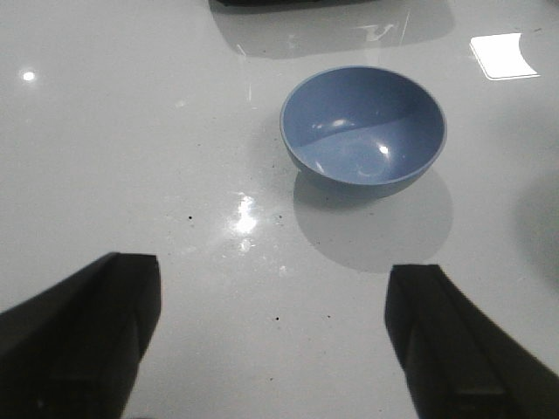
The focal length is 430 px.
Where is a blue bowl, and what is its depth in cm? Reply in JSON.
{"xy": [363, 130], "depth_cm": 41.3}
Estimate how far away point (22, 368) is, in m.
0.067
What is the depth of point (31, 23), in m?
0.555
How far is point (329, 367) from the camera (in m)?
0.296
